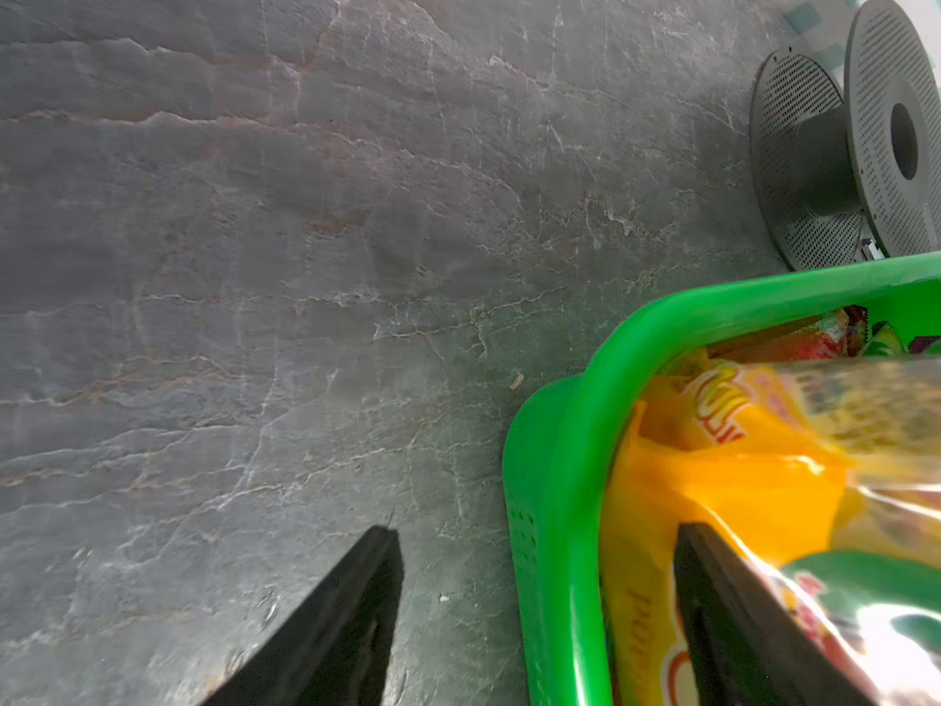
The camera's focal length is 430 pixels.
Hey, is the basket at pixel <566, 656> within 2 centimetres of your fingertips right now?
Nope.

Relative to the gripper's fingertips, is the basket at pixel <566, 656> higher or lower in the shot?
Lower.

